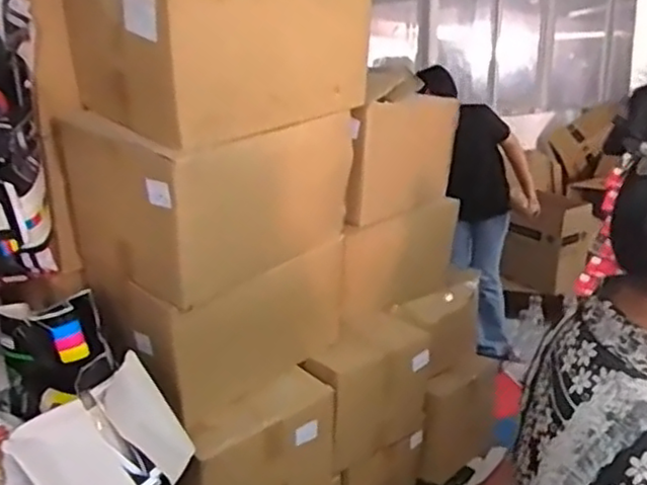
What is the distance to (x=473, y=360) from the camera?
2169 mm

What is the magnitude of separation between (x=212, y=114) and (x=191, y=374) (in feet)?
1.84

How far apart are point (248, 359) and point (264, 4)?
0.74 meters

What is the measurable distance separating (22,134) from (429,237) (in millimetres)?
1242

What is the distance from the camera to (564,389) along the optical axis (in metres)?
0.59

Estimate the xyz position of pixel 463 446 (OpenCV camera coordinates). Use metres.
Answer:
(0.479, 0.697, 2.238)

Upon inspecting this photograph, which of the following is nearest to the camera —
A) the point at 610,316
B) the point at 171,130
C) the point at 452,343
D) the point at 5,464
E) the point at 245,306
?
the point at 610,316

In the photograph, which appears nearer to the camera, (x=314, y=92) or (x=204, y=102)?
(x=204, y=102)

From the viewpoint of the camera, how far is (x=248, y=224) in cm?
140.8

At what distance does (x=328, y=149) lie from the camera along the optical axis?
1.50 meters

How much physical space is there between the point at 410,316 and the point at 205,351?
2.887 feet

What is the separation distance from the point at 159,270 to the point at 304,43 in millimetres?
545

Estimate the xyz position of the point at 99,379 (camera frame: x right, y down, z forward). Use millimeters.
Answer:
(-406, 249, 1218)

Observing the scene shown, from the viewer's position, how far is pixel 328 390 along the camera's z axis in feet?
5.26

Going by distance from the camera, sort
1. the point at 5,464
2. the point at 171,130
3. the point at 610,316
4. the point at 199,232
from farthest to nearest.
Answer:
the point at 199,232 → the point at 171,130 → the point at 5,464 → the point at 610,316

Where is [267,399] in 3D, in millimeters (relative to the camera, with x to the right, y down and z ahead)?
(-123, 349, 1472)

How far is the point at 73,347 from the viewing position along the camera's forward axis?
1289mm

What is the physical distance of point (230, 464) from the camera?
1441 millimetres

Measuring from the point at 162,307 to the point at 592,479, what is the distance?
1.02 metres

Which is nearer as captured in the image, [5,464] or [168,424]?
[5,464]

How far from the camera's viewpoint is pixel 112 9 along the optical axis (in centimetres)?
126.6

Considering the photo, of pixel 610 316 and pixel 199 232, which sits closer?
pixel 610 316

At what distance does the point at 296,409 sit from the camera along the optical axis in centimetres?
149.3
